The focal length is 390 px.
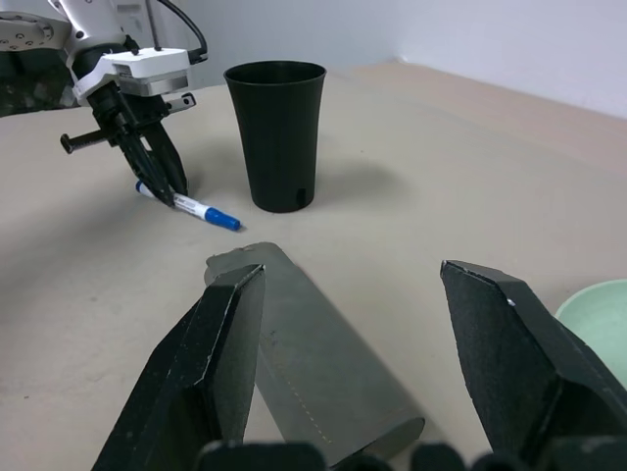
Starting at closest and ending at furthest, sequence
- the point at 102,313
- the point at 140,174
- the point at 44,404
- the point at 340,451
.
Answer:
the point at 340,451 → the point at 44,404 → the point at 102,313 → the point at 140,174

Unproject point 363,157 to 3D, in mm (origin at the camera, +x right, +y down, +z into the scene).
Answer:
(63, -90, 430)

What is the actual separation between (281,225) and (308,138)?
7.4 cm

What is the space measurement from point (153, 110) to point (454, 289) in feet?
1.03

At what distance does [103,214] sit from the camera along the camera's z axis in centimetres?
34.6

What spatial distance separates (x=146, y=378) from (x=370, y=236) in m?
0.26

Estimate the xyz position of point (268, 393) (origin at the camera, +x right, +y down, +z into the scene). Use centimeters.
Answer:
(-1.9, 7.6, 18.8)

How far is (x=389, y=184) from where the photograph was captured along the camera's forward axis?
380mm

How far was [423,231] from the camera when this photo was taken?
1.034ft

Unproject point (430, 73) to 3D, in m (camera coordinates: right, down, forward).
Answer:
(0.244, -0.327, 0.758)

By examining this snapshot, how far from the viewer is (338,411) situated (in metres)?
0.16

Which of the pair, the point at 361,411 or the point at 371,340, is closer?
the point at 361,411

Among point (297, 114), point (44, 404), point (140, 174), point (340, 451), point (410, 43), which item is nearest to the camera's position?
point (340, 451)

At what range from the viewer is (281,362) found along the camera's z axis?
0.18 m

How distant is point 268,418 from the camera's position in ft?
0.63

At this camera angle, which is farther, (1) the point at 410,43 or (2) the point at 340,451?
(1) the point at 410,43

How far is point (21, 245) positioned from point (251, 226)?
188 millimetres

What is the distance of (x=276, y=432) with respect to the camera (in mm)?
185

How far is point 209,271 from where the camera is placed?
0.798 ft

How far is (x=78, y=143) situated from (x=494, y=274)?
0.36m

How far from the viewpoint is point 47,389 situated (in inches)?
8.09

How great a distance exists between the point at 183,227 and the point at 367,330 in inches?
7.18

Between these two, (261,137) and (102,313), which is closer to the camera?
(102,313)
